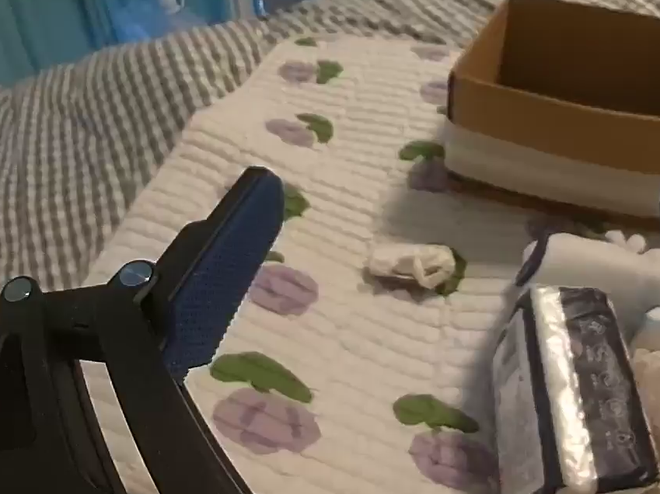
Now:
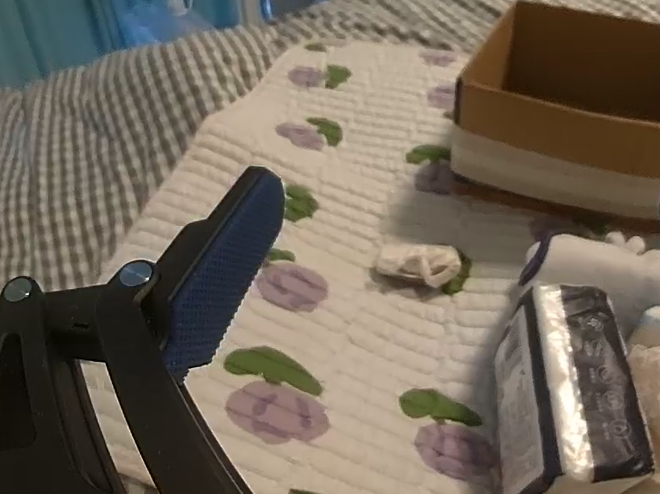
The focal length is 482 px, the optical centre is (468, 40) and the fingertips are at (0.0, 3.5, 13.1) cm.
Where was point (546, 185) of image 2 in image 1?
[543, 182]
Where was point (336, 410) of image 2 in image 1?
[328, 419]
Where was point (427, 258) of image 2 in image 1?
[421, 258]
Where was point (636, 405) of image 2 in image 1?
[640, 413]
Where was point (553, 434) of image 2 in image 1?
[554, 444]
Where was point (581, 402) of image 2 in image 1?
[582, 410]
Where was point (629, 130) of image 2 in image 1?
[629, 125]
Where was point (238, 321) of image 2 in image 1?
[235, 323]
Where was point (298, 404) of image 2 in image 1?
[287, 413]
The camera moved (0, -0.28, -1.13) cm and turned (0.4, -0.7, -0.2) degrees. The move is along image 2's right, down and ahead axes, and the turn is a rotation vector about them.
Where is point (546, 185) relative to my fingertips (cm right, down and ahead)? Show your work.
In image 1: (543, 182)
Lens distortion: small
Without the rotation = (543, 182) rotated by (-0.4, 0.7, 0.2) degrees = (549, 186)
Parallax in x = 549 − 546 = 3 px, too small to triangulate
Estimated depth ≈ 35.8 cm
Right of the camera ≈ 6.0 cm
Down from the camera ≈ 11.2 cm
From the fingertips = (right, down, depth) − fingertips = (6.0, 11.2, 35.8) − (0.0, 3.5, 13.1) = (6.0, 7.7, 22.7) cm
Is that point where the fingertips would close? no
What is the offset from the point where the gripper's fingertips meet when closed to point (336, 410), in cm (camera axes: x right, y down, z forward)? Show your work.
In image 1: (328, 419)
Lens distortion: too large to triangulate
Estimated depth ≈ 18.5 cm
Right of the camera ≈ -6.8 cm
Down from the camera ≈ 18.9 cm
From the fingertips = (right, down, depth) − fingertips = (-6.8, 18.9, 18.5) − (0.0, 3.5, 13.1) = (-6.8, 15.4, 5.4) cm
Is that point where the fingertips would close? no
